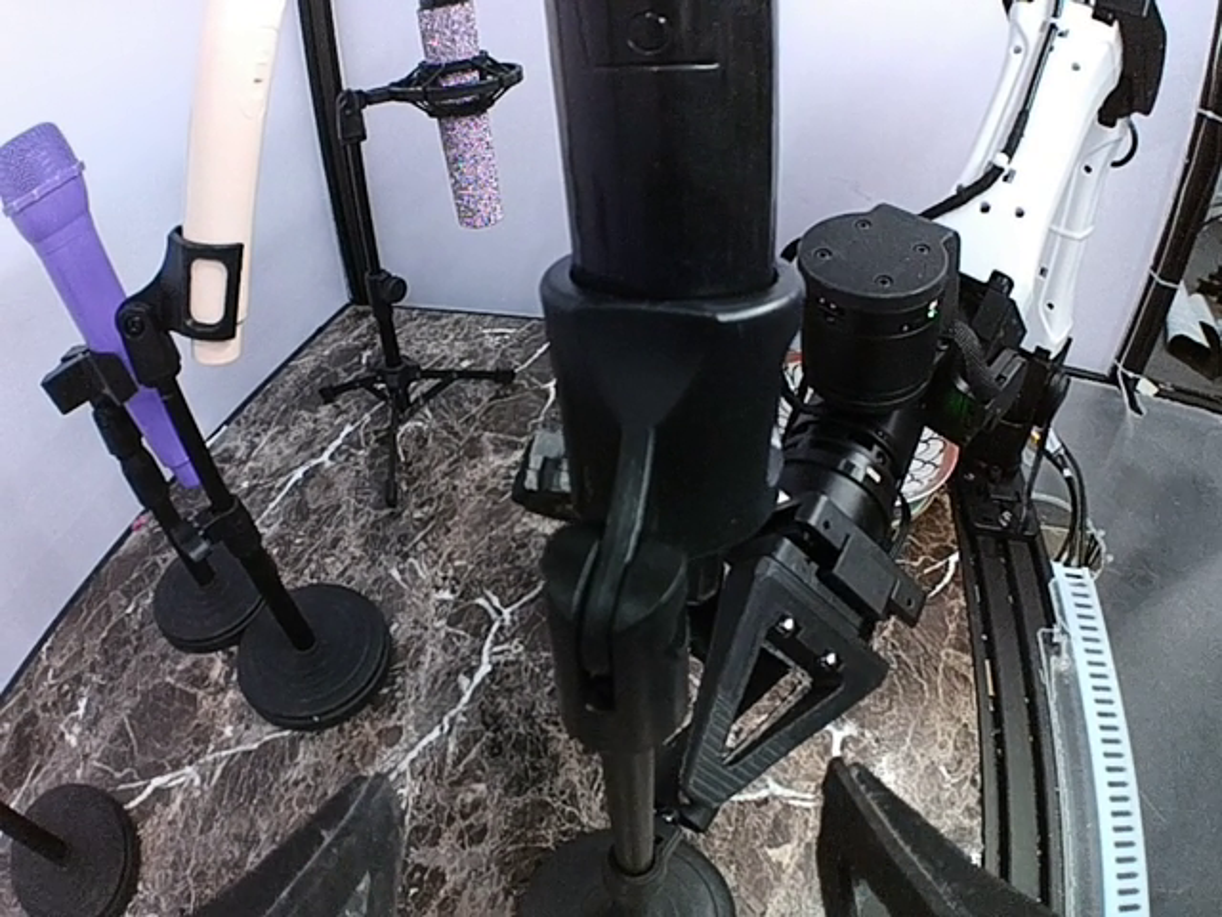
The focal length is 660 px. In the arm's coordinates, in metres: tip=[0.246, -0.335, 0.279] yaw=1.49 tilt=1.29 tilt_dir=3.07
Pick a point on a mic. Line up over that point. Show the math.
Mic: pixel (83, 277)
Spot straight below the gripper: below the picture
Offset right in the picture ≈ -0.265 m
Offset up in the picture ≈ 0.220 m
Picture right, in the arm's axes = (cos(yaw), sin(yaw)) = (cos(1.49), sin(1.49)) = (0.081, 0.997)
Picture up, in the arm's axes = (-sin(yaw), cos(yaw)) = (-0.997, 0.081)
Move = offset right × picture right + offset up × picture up = -0.265 × (0.081, 0.997) + 0.220 × (-0.997, 0.081) = (-0.241, -0.246) m
Target = tip + move = (0.246, -0.335) + (-0.241, -0.246) = (0.005, -0.581) m
Distance to move = √((-0.241)² + (-0.246)²) = 0.344 m
Lined up to begin with (within 0.02 m)? 0.344 ≥ 0.02, so no
